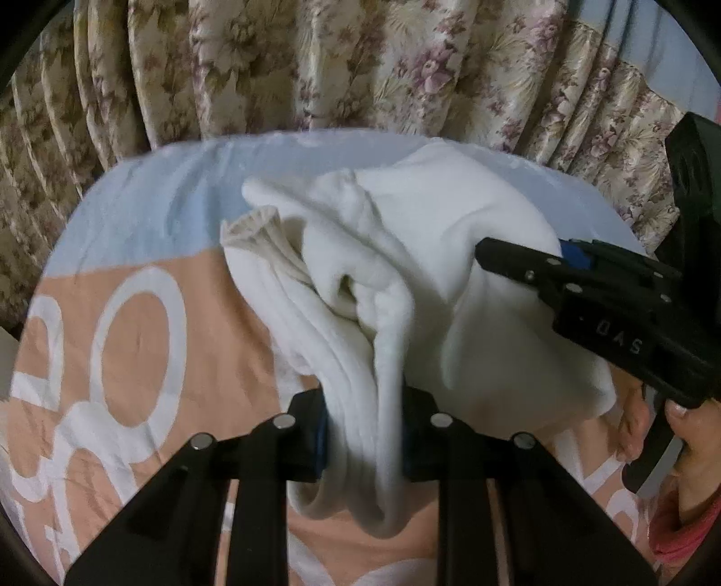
Please give distance of the surface at (559, 454) from the surface at (313, 80). [millimetres]
~652mm.
Camera-to-surface at (313, 80) range, in millimetres?
~417mm.
How much farther into the scene does the surface at (230, 82) lie than the surface at (434, 370), in millimetres?
~243mm.
The surface at (559, 454) and the surface at (212, 92): which of them is farther from the lens?
The surface at (212, 92).
Tell me the distance from the camera to the surface at (412, 474). [millimetres]
~66mm.
